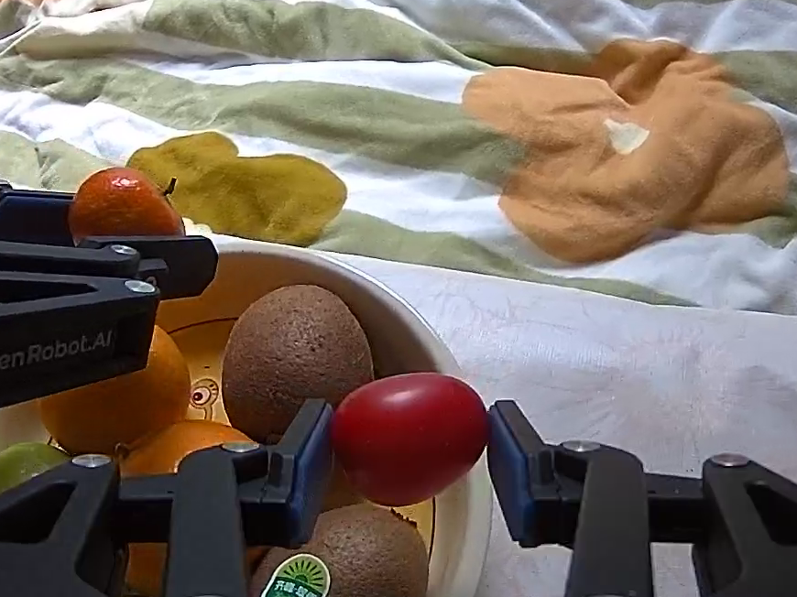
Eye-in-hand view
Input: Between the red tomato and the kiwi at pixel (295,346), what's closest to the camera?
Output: the red tomato
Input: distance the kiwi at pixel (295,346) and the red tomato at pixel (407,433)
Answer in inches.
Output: Roughly 3.6 inches.
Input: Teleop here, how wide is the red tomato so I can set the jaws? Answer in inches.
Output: Approximately 1.2 inches.
